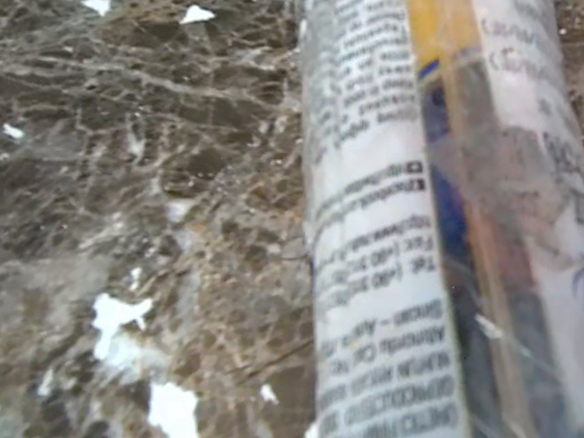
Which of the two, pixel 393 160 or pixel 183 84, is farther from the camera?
pixel 183 84

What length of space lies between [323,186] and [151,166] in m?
0.071

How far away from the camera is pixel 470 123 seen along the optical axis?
0.092 meters

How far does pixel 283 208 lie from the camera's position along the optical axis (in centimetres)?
14.1

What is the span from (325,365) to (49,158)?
106mm

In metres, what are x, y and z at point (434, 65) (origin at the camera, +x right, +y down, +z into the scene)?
(0.024, -0.024, 0.099)

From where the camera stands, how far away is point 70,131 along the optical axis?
0.548 feet

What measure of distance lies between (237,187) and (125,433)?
51 millimetres

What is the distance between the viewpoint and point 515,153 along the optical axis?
0.088 meters

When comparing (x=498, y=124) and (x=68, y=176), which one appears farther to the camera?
(x=68, y=176)

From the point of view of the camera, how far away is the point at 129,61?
0.174m

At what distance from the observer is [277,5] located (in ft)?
0.559

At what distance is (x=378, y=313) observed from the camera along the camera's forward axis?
0.076m

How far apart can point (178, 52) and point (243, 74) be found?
1.9 centimetres

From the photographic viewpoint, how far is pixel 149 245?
146mm

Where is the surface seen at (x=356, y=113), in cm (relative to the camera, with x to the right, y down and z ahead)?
(1.1, -1.6, 9.9)

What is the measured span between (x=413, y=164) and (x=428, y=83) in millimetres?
18

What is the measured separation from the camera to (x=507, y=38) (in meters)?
0.101

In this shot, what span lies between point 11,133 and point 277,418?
9.7 centimetres

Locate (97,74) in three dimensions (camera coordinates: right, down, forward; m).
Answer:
(-0.046, -0.035, 0.174)

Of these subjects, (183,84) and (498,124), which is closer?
(498,124)
